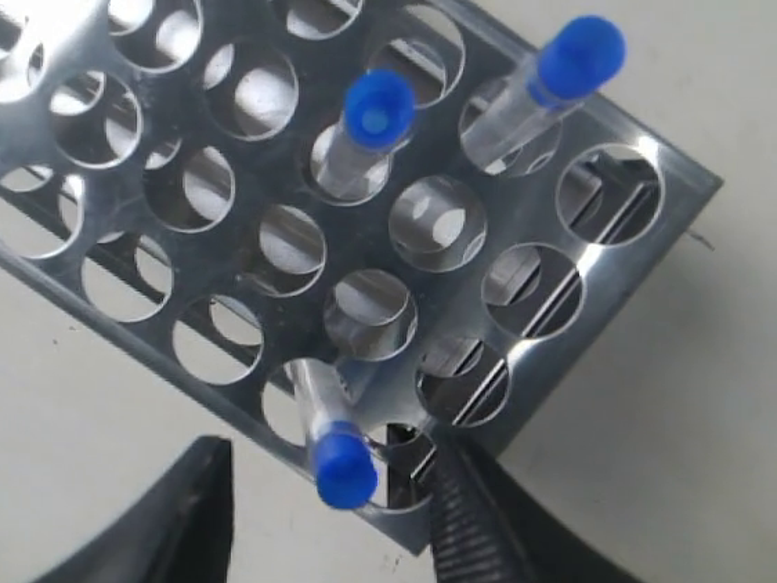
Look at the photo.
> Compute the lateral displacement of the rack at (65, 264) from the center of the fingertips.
6.2cm left
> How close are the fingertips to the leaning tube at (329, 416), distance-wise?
Roughly 1.9cm
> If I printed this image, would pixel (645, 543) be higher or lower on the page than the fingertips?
Lower
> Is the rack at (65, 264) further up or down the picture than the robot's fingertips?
Up
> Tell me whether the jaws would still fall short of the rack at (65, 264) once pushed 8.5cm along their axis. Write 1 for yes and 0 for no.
0
